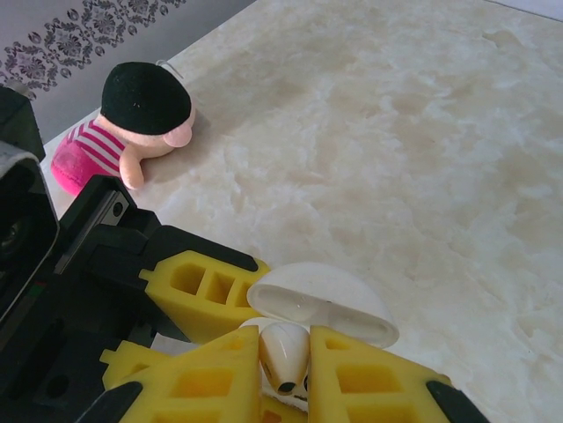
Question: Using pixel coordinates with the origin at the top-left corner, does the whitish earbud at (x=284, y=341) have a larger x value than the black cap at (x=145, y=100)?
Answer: yes

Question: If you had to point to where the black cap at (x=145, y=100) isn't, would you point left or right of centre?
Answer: right

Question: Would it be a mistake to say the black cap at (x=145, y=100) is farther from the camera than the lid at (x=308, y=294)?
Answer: no

